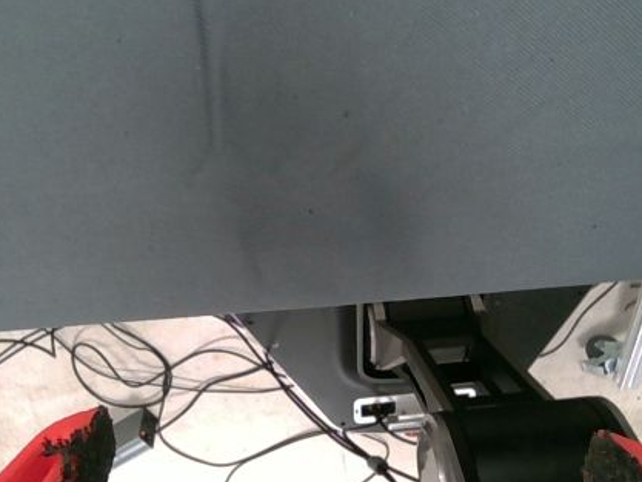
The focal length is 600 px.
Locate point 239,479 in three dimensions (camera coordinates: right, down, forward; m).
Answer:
(-0.211, 0.616, 1.489)

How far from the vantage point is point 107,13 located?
0.624 feet

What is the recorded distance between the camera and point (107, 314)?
0.238 meters

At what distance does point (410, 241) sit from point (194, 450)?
1.346 meters

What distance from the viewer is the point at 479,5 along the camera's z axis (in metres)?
0.202

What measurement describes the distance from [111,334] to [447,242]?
3.727 ft

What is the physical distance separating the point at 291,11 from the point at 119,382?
1255 mm

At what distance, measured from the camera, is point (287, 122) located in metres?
0.212

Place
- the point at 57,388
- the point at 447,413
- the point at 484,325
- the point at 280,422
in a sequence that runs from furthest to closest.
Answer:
the point at 280,422
the point at 57,388
the point at 484,325
the point at 447,413

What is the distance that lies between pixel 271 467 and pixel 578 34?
4.723 feet

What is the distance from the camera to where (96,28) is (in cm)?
19.2

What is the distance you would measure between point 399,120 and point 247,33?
60 millimetres

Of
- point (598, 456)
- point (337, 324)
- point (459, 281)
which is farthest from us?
point (337, 324)

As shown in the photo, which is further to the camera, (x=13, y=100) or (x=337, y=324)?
(x=337, y=324)

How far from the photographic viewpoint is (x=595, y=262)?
0.823ft

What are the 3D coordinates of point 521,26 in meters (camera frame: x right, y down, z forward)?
(0.066, -0.070, 0.206)

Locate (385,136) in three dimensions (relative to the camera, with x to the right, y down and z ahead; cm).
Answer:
(2.3, -3.7, 21.8)

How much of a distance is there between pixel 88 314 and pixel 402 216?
0.431 feet

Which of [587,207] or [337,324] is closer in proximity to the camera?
[587,207]

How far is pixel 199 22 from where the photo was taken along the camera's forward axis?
19.4 centimetres

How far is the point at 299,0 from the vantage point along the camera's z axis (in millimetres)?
195

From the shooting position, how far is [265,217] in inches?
8.95

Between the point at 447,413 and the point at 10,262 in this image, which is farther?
the point at 447,413
